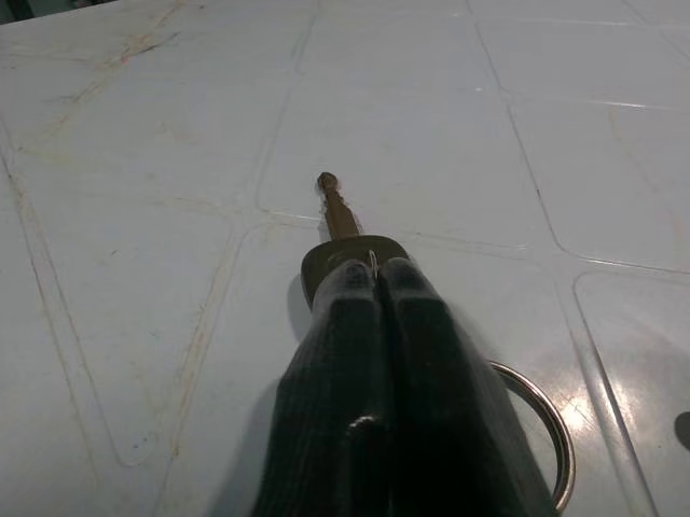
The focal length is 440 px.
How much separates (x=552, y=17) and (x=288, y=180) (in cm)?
22.4

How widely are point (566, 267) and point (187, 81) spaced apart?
195mm

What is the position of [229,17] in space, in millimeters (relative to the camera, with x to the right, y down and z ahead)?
(-74, -155, 284)

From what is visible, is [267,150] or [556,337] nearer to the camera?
[556,337]

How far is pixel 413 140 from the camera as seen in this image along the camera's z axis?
0.177m

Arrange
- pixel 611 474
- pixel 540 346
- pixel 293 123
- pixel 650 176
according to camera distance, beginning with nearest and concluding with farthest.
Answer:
pixel 611 474 < pixel 540 346 < pixel 650 176 < pixel 293 123

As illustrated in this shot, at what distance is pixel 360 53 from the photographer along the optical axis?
239 millimetres

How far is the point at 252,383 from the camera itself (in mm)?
105

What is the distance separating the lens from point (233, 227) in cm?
14.4

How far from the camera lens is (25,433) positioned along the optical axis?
0.323 ft

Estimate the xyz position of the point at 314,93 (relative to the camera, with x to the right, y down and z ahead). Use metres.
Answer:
(-0.014, -0.077, 0.207)

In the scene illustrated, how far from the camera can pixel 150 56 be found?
0.245m

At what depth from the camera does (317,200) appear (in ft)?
0.499

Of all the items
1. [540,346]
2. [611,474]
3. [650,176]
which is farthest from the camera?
[650,176]

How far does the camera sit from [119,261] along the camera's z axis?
0.135 metres

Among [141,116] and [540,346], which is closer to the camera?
[540,346]

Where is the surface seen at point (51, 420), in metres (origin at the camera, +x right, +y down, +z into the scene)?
(-0.067, 0.039, 0.101)

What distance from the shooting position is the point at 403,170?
0.163 meters

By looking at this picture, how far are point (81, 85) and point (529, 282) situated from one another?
0.231 meters

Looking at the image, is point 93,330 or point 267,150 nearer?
point 93,330

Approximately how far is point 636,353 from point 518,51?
19.0cm

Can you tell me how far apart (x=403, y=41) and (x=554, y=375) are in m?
0.210

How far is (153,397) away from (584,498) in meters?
0.096
